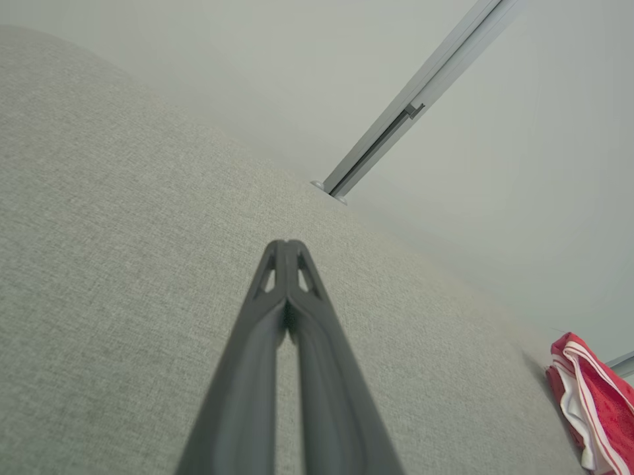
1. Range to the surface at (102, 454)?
13.5 centimeters
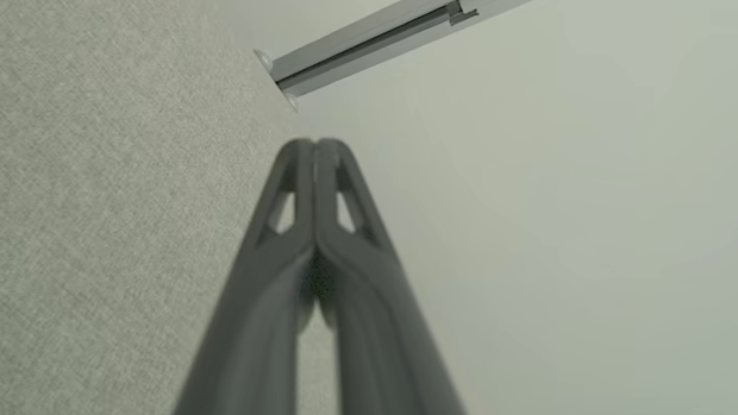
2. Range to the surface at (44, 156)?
20.6 centimeters
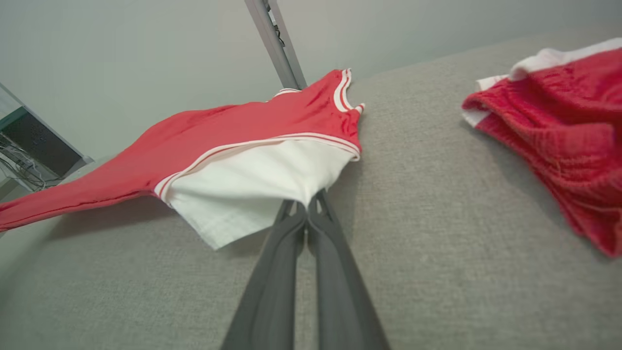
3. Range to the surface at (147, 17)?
56.8 centimeters
